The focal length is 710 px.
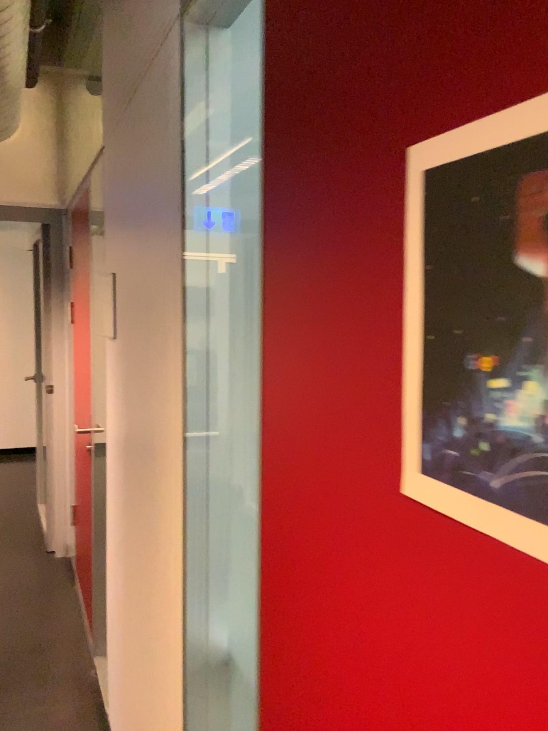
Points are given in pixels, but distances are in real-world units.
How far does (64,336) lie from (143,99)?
271 centimetres

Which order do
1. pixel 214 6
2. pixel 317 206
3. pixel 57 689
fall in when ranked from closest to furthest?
pixel 317 206
pixel 214 6
pixel 57 689

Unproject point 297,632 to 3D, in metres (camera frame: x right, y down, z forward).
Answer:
(0.03, 0.31, 0.82)

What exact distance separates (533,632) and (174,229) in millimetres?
1303

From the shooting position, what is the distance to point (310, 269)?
2.49ft

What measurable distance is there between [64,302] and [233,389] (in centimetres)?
311

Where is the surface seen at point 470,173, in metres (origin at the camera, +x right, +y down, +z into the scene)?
(0.14, -0.13, 0.49)

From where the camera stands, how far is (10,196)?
4.13 metres

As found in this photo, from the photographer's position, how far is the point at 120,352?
6.02 feet

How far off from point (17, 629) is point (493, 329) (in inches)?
143

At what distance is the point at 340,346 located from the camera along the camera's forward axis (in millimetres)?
696

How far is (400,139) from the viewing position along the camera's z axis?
1.90 ft

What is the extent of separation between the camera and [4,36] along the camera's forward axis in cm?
218

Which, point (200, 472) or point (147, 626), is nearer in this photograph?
point (200, 472)

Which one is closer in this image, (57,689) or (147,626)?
(147,626)

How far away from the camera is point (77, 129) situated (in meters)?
4.20

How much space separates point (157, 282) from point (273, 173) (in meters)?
0.87

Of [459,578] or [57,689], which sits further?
[57,689]

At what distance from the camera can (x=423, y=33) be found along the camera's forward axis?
0.55 meters

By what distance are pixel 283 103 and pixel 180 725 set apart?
1.22 metres

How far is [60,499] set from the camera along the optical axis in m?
4.30

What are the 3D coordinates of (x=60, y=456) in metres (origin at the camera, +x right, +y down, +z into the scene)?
(-1.29, 0.55, 4.28)

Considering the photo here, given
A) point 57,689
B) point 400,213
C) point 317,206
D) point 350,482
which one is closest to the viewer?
point 400,213
